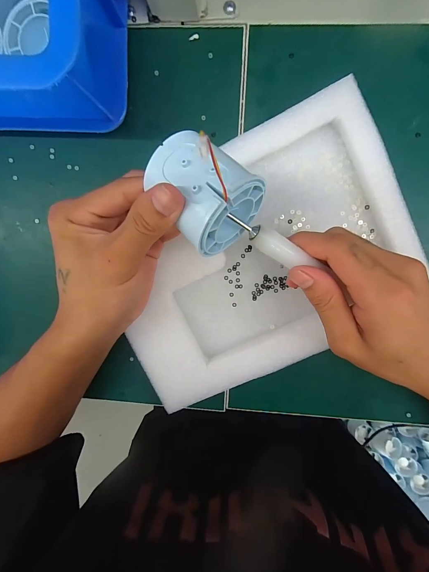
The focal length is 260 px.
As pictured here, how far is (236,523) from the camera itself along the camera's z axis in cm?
20.0

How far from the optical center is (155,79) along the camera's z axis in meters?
0.223

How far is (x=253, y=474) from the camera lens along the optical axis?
0.788 ft

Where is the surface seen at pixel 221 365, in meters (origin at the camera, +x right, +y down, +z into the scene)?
(0.007, 0.070, 0.233)

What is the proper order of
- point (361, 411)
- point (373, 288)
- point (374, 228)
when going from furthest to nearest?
point (361, 411), point (374, 228), point (373, 288)

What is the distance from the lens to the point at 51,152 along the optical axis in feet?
0.795

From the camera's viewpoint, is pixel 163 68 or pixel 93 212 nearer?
pixel 93 212

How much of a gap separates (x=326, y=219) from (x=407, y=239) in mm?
62

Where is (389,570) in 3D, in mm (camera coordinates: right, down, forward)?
(122, 198, 185)

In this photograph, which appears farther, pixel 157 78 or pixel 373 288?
pixel 157 78

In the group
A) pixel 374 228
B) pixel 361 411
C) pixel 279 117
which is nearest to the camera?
pixel 279 117

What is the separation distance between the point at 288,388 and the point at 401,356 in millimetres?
132

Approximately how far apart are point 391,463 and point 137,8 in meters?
0.949

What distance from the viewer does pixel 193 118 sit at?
226 mm

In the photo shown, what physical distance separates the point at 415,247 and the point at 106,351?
0.865ft

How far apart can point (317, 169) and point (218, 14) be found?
15.3 cm

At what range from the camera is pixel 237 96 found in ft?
0.717

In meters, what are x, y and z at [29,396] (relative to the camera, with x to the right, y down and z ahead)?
(-0.141, 0.084, 0.207)

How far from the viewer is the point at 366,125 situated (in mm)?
187

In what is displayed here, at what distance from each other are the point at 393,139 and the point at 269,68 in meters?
0.124

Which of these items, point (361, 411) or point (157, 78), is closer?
point (157, 78)

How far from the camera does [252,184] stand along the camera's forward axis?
0.444 feet

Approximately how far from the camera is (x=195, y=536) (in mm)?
195
